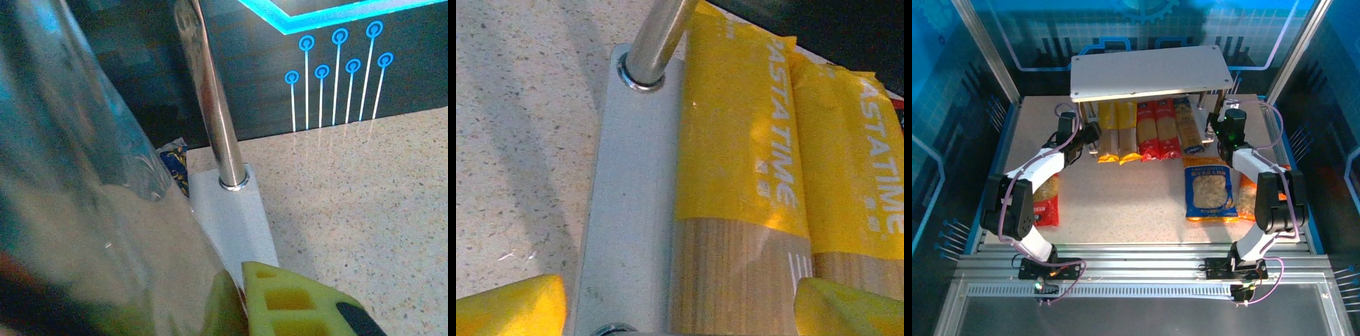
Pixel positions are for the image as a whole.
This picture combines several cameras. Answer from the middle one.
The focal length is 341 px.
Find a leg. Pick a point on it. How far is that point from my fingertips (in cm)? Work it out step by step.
Where the fingertips would meet: at (678, 295), depth ≈ 9.3 cm
Leg: at (665, 14), depth ≈ 16.4 cm
Forward = object depth − fingertip depth = 16.4 − 9.3 = 7.1 cm
Right of the fingertips ≈ -0.5 cm
Down from the fingertips ≈ -11.0 cm
Straight-line distance = √(forward² + right² + down²) = √(7.1² + (-0.5)² + (-11.0)²) = 13.1 cm
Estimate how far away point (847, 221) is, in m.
0.194
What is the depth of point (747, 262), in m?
0.158
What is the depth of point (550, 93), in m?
0.254
